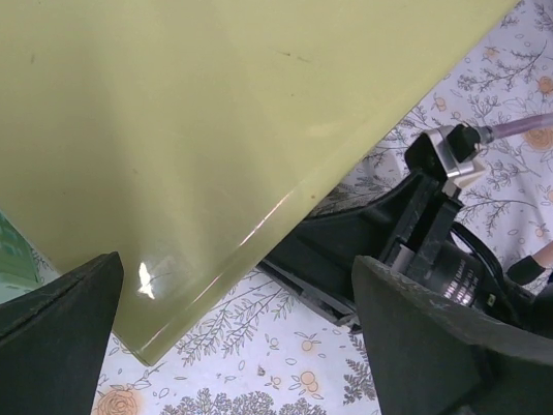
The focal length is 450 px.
The camera is separated from pixel column 516, row 227 by 43cm.
The actual distance between pixel column 410, row 249 and pixel column 379, row 343 is close to 15cm.
In terms of distance to the camera, between pixel column 366, row 216 and pixel column 62, row 96 the larger belongs to pixel column 366, row 216.
Pixel column 379, row 343 lies at roughly 13cm from the camera.
Looking through the camera, pixel column 516, row 234 is about 42cm away.
Pixel column 385, row 69 has a depth from the camera of 20cm.
The estimated depth of pixel column 410, row 249 from the camera is 26cm.
The actual distance between pixel column 62, row 96 and pixel column 385, row 69 is close to 13cm.
